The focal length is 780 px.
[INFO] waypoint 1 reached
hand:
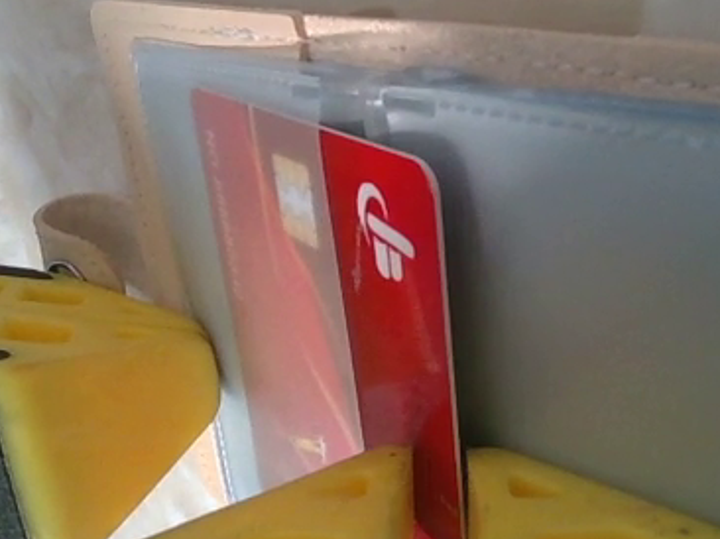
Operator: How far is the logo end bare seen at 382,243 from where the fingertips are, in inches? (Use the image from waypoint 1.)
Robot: 1.2
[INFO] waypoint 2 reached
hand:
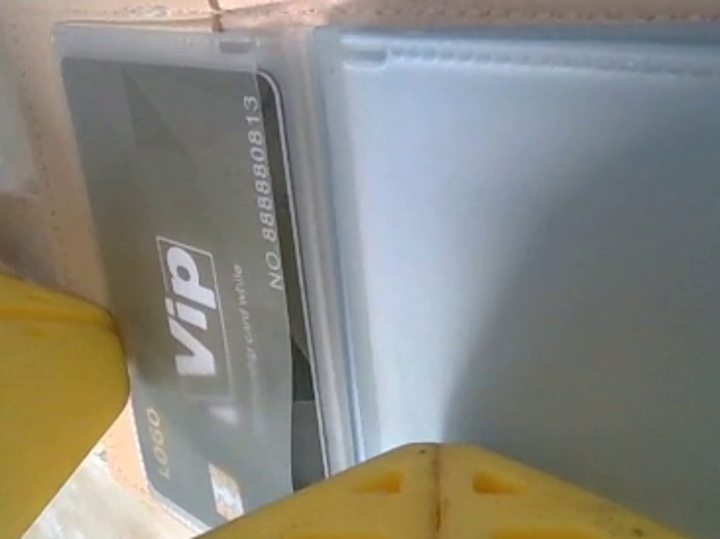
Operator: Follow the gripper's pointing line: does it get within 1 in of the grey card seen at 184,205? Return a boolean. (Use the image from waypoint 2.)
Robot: false
